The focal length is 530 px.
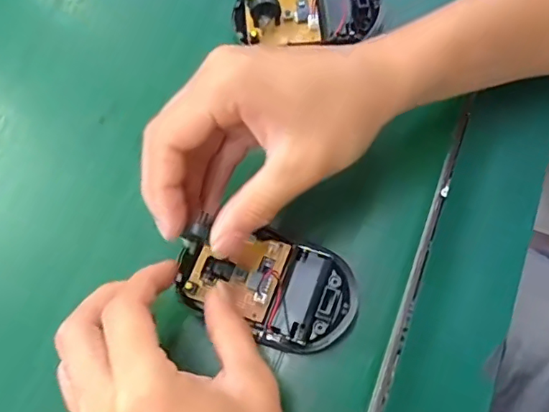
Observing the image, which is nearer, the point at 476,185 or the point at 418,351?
the point at 418,351

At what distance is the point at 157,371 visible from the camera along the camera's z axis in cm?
20.6

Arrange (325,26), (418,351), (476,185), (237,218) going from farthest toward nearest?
1. (325,26)
2. (476,185)
3. (418,351)
4. (237,218)

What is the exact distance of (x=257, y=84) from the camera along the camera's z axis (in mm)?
227

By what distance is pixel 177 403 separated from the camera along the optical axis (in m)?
0.200

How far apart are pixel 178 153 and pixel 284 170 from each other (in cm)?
4.8

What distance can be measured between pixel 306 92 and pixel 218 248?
0.278 feet

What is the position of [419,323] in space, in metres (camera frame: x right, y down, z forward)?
(0.079, 0.064, 0.283)

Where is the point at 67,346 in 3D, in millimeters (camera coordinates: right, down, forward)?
(-87, 60, 230)

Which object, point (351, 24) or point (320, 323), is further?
point (351, 24)

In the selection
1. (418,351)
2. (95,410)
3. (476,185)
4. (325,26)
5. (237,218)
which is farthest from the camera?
(325,26)

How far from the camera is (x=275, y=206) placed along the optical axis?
0.816 ft

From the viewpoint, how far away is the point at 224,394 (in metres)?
0.213

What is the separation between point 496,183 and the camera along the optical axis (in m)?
0.310

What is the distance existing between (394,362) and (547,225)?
3.041 feet

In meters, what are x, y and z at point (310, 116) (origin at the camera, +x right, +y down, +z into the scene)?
(0.016, -0.039, 0.232)

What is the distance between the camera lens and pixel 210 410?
0.201 meters

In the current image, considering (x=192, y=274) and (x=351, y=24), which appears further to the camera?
(x=351, y=24)

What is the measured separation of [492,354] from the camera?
0.268 m

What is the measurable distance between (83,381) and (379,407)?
14.7 cm

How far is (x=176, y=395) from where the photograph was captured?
0.662 feet

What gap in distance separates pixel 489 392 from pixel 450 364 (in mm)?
23

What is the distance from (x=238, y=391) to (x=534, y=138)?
0.742 feet
